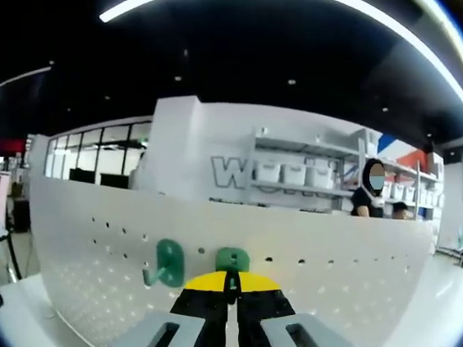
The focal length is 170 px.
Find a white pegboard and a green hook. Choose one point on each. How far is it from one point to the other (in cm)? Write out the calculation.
White pegboard: at (336, 290), depth ≈ 11.3 cm
Green hook: at (233, 262), depth ≈ 12.0 cm
Offset in the image plane ≈ 9.6 cm
Depth offset = 12.0 - 11.3 = 0.7 cm
Straight-line distance = sqrt(offset in the image plane^2 + depth offset^2) = sqrt(9.6^2 + 0.7^2) = 9.6 cm
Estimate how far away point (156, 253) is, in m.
0.132
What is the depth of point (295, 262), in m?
0.118
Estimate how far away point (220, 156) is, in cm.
259.7
